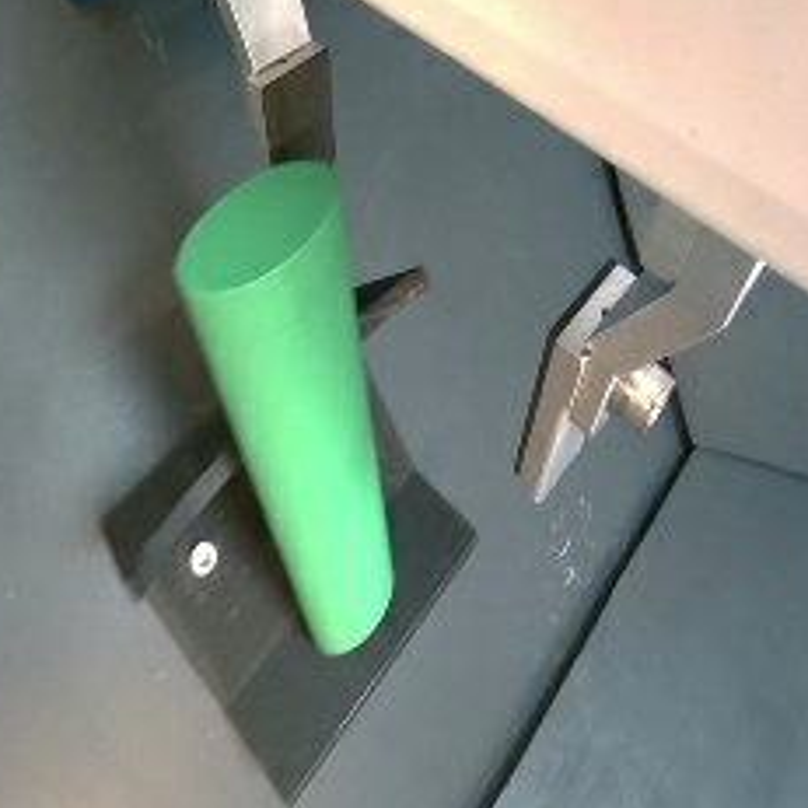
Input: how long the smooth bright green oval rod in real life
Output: 149mm
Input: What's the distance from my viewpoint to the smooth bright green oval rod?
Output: 117mm
